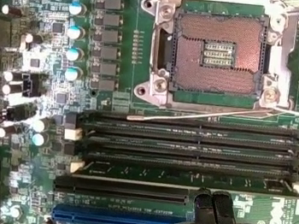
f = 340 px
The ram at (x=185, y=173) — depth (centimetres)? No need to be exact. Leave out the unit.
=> 21
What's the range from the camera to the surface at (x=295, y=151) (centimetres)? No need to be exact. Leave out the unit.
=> 20
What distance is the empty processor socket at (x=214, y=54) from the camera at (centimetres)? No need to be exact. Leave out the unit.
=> 21
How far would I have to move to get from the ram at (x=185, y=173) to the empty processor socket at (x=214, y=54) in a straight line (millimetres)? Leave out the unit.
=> 77
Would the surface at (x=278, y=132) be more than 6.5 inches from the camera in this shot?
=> yes
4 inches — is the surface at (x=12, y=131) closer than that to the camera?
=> no
